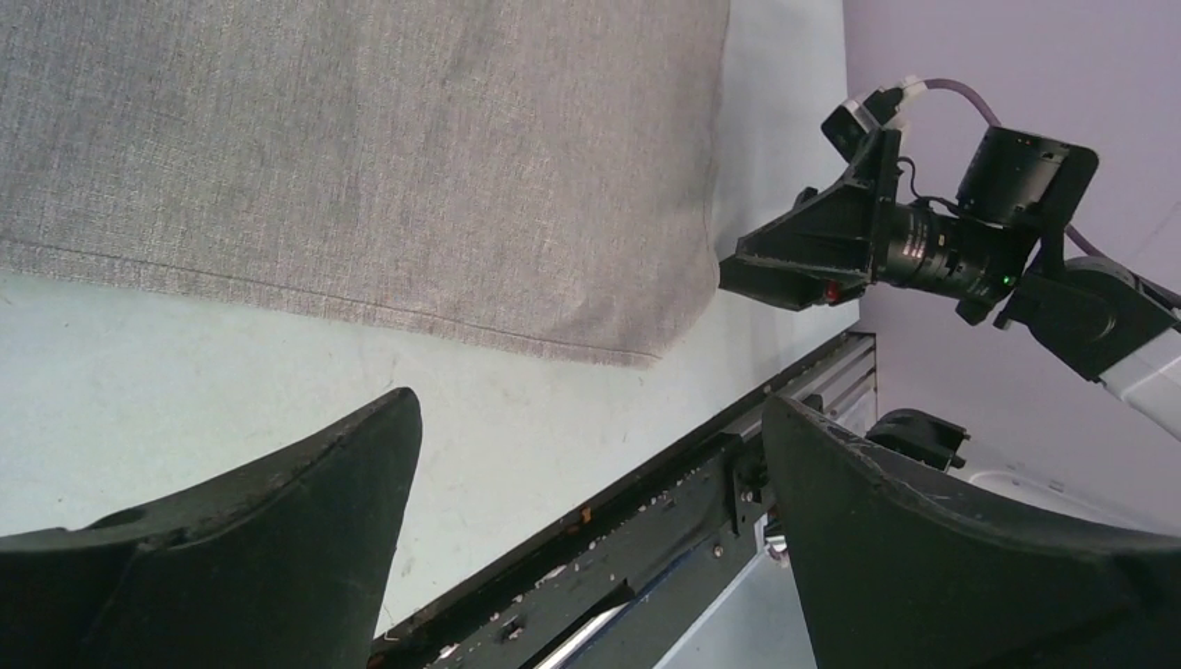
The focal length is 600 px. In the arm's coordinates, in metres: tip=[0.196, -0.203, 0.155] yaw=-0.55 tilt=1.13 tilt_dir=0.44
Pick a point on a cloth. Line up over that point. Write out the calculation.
Cloth: pixel (415, 166)
Where the gripper would land: (318, 377)
Gap right in the picture ≈ 0.047 m
Gap up in the picture ≈ 0.096 m
Picture right, in the arm's axes = (cos(yaw), sin(yaw)) = (cos(-0.55), sin(-0.55)) = (0.853, -0.523)
Picture up, in the arm's axes = (-sin(yaw), cos(yaw)) = (0.523, 0.853)
Move = gap right * picture right + gap up * picture up = 0.047 * (0.853, -0.523) + 0.096 * (0.523, 0.853) = (0.090, 0.057) m
Target = tip + move = (0.196, -0.203) + (0.090, 0.057) = (0.286, -0.146) m
Distance to move = sqrt(0.090^2 + 0.057^2) = 0.107 m
Lined up before the move (within 0.02 m)? 0.107 >= 0.02, so no
